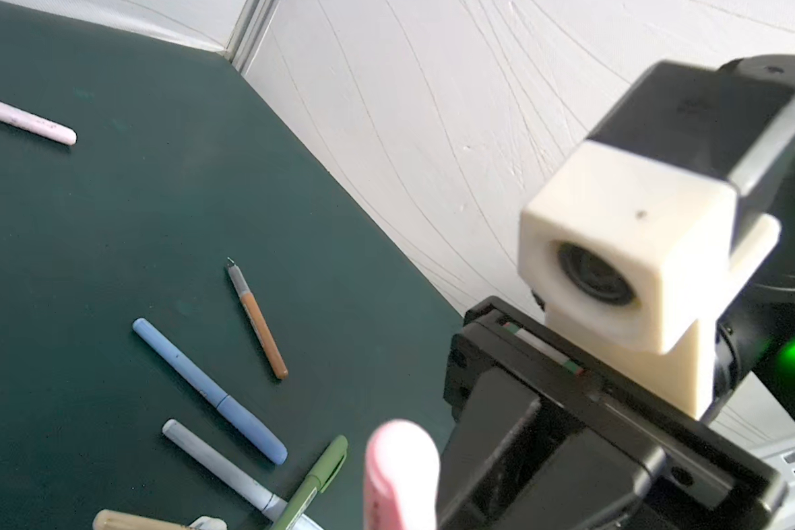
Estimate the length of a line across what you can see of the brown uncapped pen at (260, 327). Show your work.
Physical size ≈ 11.5 cm
Edge pixels: (231, 263), (283, 378)
Size in pixels = √((283 − 231)² + (378 − 263)²) = 126 px
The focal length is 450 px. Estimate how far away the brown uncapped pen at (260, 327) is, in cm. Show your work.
Depth = focal length × physical size ÷ size in pixels = 450 × 11.5 ÷ 126 = 41.1 cm
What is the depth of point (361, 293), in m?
0.533
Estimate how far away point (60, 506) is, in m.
0.232
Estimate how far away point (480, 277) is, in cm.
68.9
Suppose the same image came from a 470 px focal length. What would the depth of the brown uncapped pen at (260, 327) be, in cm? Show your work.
Depth = focal length × physical size ÷ size in pixels = 470 × 11.5 ÷ 126 = 42.9 cm
